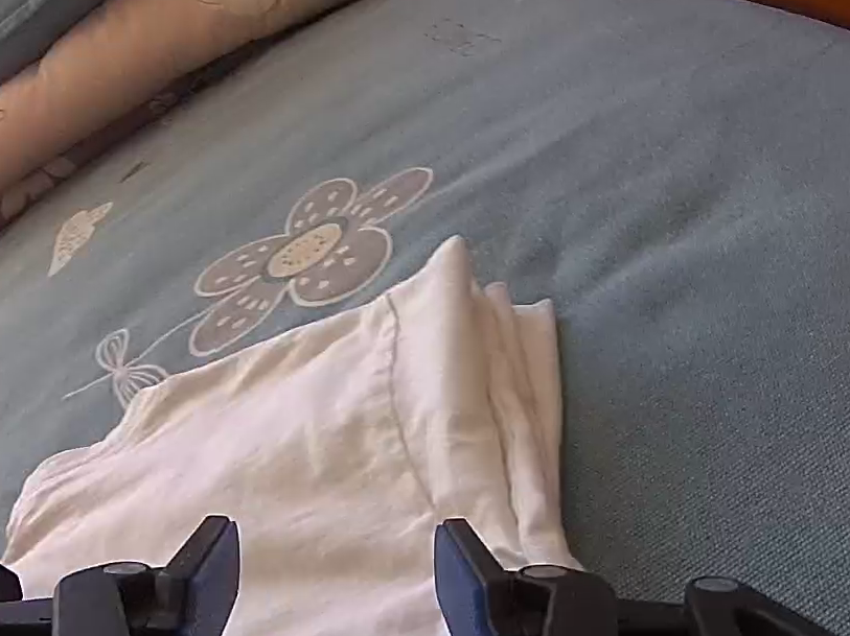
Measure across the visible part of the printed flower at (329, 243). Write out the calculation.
Physical size ≈ 16.5 cm
Edge pixels: (190, 348), (429, 169)
Size in pixels = √((429 - 190)² + (348 - 169)²) = 299 px
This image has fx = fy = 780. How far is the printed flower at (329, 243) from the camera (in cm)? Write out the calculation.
Depth = focal length × physical size / size in pixels = 780 × 16.5 / 299 = 43.0 cm
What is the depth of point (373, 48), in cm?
66.8
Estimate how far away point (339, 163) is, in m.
0.50
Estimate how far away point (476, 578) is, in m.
0.10
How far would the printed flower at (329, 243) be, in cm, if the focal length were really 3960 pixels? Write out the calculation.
Depth = focal length × physical size / size in pixels = 3960 × 16.5 / 299 = 218.5 cm
